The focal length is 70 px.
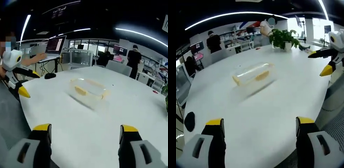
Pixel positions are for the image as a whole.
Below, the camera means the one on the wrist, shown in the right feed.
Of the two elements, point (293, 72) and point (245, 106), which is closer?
point (245, 106)

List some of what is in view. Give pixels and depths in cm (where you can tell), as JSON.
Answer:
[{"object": "clear plastic food container", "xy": [252, 73]}, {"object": "white round table", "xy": [262, 115], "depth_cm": 21.7}, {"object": "potted plant", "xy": [284, 37], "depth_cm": 64.5}]

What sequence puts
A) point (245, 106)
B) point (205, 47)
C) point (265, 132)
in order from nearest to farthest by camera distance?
point (265, 132) → point (245, 106) → point (205, 47)

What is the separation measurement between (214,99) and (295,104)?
34.9 cm

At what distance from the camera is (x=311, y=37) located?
3529mm

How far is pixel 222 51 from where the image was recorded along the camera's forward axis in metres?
0.97

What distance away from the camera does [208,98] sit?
1.017 feet

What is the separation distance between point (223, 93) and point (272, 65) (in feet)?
0.89

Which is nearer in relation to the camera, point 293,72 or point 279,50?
point 293,72

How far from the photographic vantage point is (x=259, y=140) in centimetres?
15.2

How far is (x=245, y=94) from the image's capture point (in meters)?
0.30

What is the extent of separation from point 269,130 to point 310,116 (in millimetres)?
136

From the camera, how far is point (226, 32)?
3599mm

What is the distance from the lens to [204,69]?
32.31 inches

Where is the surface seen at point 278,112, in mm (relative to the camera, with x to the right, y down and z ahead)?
(57, 90, 215)

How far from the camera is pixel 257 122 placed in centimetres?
19.8

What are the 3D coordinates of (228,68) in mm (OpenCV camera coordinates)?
(-273, -139, 598)

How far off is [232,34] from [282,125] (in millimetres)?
5369
